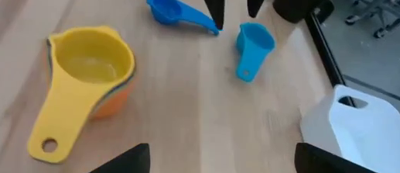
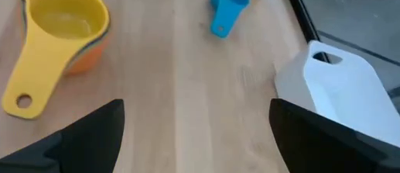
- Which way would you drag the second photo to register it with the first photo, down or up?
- Down
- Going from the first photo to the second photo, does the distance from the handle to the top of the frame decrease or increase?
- Decrease
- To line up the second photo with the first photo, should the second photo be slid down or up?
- Down
